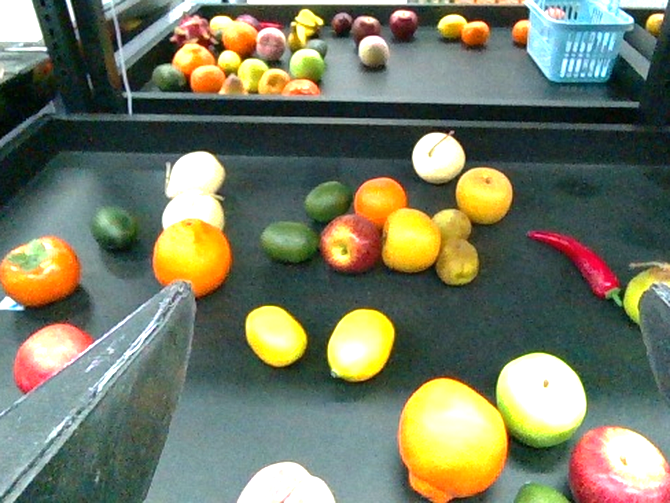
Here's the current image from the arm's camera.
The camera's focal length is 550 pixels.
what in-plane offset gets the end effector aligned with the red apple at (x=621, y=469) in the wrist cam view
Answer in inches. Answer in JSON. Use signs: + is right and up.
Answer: {"right_in": 8, "up_in": -14}
